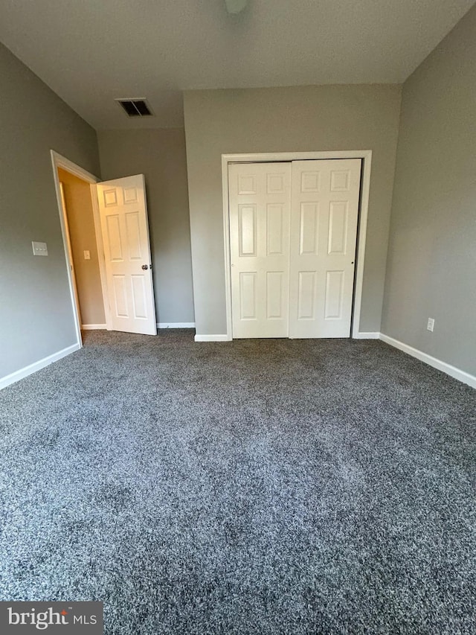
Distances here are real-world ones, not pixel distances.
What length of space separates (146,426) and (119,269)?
264 centimetres

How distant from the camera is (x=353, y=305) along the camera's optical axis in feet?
9.68

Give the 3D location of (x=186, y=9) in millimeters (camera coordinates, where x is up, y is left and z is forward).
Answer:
(2225, 374, 1748)

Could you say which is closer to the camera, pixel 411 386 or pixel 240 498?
pixel 240 498

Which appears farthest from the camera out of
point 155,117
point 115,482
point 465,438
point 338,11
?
point 155,117

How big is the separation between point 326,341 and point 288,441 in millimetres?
1838

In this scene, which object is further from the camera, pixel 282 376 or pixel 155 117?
pixel 155 117

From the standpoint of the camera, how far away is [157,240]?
3559 millimetres

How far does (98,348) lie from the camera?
2826mm

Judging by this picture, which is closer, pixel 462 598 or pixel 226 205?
pixel 462 598

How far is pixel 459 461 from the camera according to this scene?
111 cm

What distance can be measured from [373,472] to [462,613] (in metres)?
0.45

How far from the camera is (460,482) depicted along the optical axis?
1.01 metres

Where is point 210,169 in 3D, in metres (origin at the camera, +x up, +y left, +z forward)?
(1.64, 0.30, 2.68)

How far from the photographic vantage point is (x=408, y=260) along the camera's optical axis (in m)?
2.45

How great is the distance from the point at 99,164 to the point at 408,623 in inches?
183

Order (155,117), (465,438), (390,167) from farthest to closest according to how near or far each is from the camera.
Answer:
(155,117) > (390,167) > (465,438)

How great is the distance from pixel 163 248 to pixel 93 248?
98 centimetres

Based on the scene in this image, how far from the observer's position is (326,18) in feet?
6.00

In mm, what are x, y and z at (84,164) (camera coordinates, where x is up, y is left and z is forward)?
(1934, 1938, 3053)

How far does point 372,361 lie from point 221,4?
3.03 meters

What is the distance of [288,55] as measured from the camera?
7.02 ft

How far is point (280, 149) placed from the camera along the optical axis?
8.59ft
